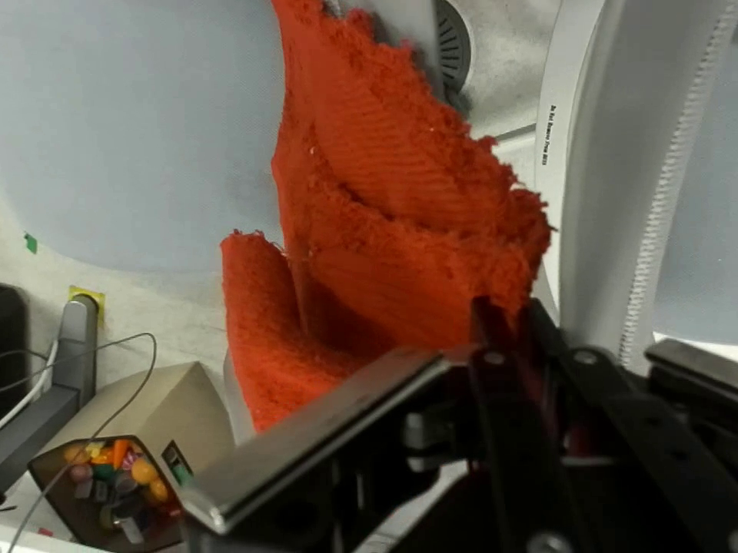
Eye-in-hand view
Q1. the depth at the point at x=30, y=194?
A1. 76.8 cm.

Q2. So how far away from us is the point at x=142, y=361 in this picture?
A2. 140.4 cm.

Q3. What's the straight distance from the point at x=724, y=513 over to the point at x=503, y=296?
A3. 9.9 cm.

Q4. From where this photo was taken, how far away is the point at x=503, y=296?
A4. 16.7 cm.

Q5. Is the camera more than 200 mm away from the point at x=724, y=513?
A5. No.

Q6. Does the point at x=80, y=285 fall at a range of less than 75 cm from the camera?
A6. No.

